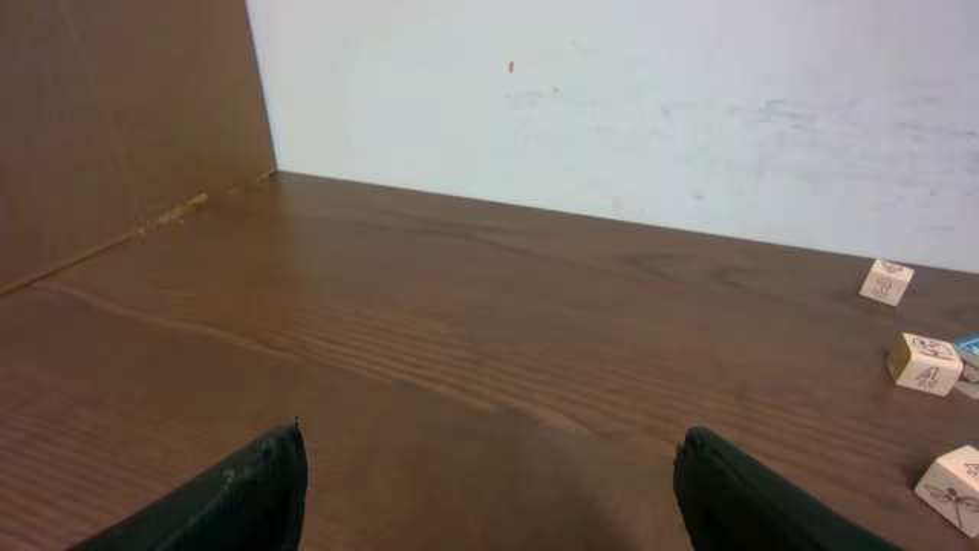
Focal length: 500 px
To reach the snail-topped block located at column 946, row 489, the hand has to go right.
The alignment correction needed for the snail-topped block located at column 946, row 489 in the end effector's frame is 24.7 centimetres to the right and 14.9 centimetres down.
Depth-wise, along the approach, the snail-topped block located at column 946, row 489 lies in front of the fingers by 12.0 centimetres.
